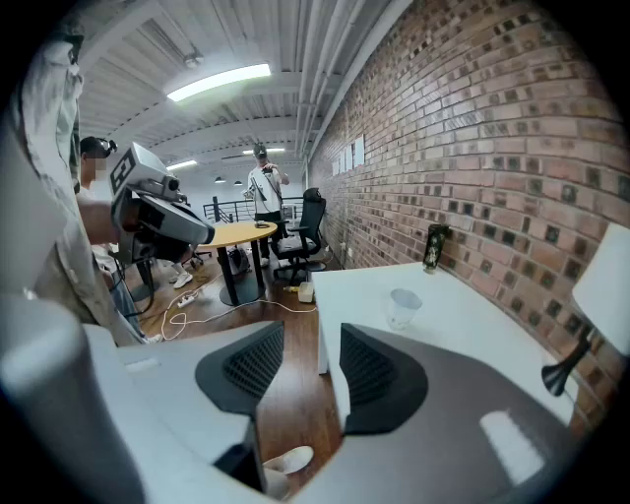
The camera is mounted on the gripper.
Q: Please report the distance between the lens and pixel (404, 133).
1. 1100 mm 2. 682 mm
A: 2. 682 mm
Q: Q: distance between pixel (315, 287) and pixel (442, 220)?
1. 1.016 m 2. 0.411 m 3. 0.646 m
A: 3. 0.646 m
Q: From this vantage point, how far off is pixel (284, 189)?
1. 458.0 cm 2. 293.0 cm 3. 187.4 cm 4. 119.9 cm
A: 1. 458.0 cm
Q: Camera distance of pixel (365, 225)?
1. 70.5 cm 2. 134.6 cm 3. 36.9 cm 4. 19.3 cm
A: 2. 134.6 cm
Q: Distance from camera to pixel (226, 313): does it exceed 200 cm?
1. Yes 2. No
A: 2. No
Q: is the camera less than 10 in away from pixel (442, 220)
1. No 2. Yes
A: 1. No
